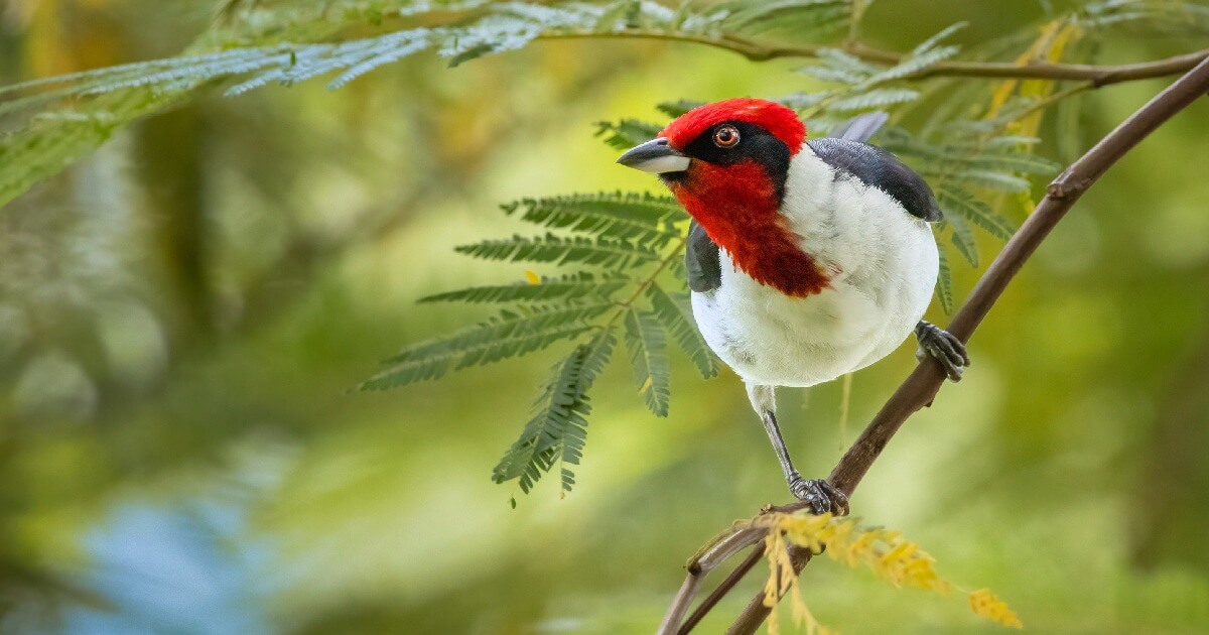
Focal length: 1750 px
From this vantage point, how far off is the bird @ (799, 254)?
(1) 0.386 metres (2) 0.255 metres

1

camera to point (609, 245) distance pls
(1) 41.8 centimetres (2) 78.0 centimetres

1

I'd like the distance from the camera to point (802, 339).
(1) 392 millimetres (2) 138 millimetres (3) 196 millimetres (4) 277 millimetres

1

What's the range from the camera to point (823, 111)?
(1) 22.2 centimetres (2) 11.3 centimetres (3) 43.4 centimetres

3

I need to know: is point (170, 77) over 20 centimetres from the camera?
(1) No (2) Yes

2

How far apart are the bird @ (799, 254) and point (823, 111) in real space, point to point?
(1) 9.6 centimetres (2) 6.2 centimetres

2

